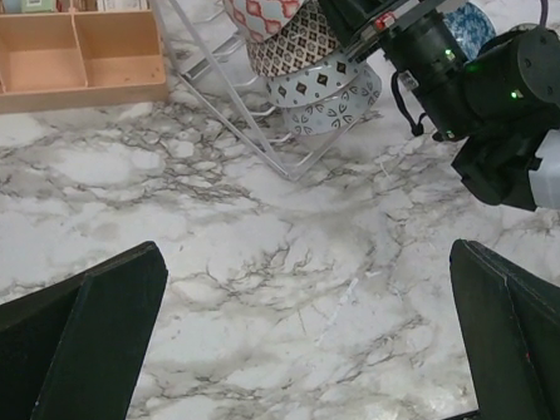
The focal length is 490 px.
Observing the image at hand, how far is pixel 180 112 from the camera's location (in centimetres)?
59.9

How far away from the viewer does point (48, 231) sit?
21.47 inches

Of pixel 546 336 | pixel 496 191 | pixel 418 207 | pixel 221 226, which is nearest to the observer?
pixel 546 336

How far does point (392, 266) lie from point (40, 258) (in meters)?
0.385

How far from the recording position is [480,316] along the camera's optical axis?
0.116m

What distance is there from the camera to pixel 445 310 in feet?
1.900

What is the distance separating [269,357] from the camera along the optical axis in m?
0.541

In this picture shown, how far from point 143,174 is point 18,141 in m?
0.138

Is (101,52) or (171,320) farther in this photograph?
(101,52)

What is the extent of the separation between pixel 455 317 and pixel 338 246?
166mm

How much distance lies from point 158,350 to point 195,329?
0.041 m

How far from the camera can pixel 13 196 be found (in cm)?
55.0

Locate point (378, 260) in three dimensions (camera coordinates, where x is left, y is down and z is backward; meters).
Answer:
(-0.119, 0.060, -0.585)

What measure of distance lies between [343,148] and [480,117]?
0.801 ft

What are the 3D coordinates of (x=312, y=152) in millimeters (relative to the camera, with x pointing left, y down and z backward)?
(-40, -71, -605)

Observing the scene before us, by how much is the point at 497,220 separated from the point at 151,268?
572 millimetres

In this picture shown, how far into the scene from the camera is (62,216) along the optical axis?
0.551 m

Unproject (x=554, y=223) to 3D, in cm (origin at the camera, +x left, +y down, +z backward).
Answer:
(-37.0, 1.9, -62.9)

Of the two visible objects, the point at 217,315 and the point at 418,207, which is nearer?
the point at 217,315

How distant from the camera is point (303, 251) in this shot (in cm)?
57.6

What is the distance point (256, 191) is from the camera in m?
0.586

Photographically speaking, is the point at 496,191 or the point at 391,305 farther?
the point at 391,305

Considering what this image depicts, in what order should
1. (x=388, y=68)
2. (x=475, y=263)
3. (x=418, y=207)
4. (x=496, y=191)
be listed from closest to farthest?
(x=475, y=263) → (x=496, y=191) → (x=418, y=207) → (x=388, y=68)
